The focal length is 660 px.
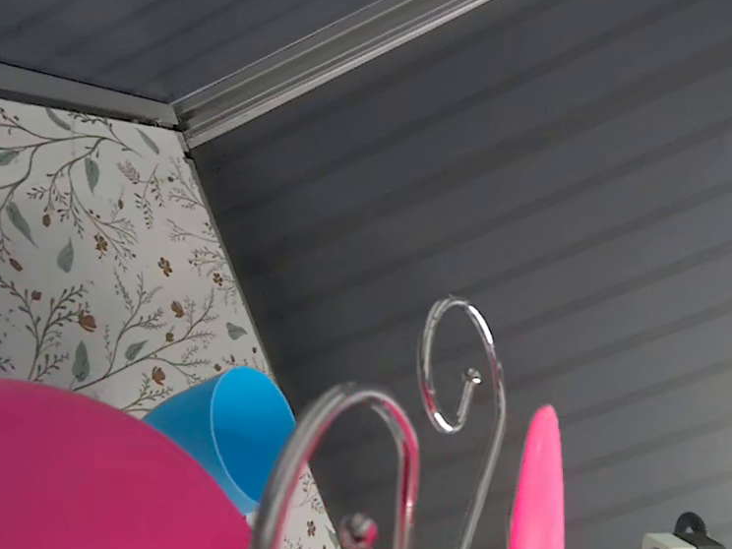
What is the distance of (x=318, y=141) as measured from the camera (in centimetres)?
81.0

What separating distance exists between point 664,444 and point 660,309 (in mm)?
145

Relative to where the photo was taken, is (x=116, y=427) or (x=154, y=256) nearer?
(x=116, y=427)

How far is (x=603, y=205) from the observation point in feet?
2.272

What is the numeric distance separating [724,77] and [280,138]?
0.498 m

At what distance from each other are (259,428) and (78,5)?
0.347 metres

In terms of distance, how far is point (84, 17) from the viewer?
1.994 ft

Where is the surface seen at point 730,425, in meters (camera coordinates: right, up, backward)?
(0.401, -0.155, -0.656)

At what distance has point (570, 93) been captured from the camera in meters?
0.699

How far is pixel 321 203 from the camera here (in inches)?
32.08

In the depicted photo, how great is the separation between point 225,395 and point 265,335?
403 millimetres

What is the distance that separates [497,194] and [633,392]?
258 mm

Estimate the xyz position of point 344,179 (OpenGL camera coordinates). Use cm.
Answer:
(-1.6, 10.0, -80.1)

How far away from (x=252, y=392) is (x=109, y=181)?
29.2 centimetres

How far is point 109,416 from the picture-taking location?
0.516ft

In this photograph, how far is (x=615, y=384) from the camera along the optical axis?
2.298 feet

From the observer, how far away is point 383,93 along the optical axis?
30.60 inches

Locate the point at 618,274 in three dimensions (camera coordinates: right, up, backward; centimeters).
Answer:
(27.9, 0.1, -69.1)

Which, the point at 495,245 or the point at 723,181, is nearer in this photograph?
the point at 723,181

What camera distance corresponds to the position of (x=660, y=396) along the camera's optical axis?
68.3cm

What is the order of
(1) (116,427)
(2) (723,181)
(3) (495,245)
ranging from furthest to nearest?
(3) (495,245)
(2) (723,181)
(1) (116,427)

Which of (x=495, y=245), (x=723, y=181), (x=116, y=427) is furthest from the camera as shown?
(x=495, y=245)
